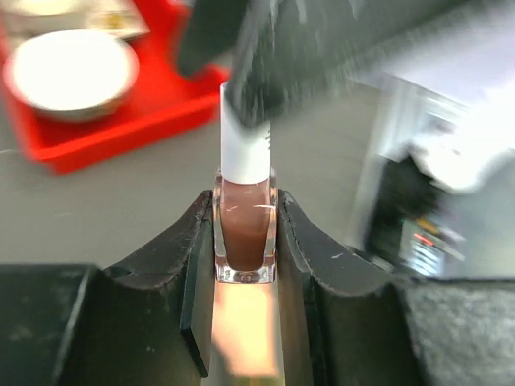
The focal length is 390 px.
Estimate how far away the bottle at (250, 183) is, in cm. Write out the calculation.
True size ≈ 1.9 cm
Opposite edges: (215, 183), (274, 183)
Apparent size = 274 - 215 = 59 px
Distance = focal length * true size / apparent size = 390 * 1.9 / 59 = 12.6 cm
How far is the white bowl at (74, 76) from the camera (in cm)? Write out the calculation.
True size ≈ 19.7 cm
Opposite edges: (4, 75), (136, 75)
Apparent size = 136 - 4 = 132 px
Distance = focal length * true size / apparent size = 390 * 19.7 / 132 = 58.2 cm
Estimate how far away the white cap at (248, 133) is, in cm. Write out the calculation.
True size ≈ 1.5 cm
Opposite edges: (220, 133), (269, 133)
Apparent size = 269 - 220 = 49 px
Distance = focal length * true size / apparent size = 390 * 1.5 / 49 = 11.9 cm
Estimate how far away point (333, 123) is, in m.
0.679
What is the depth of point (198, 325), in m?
0.090
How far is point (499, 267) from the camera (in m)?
0.580
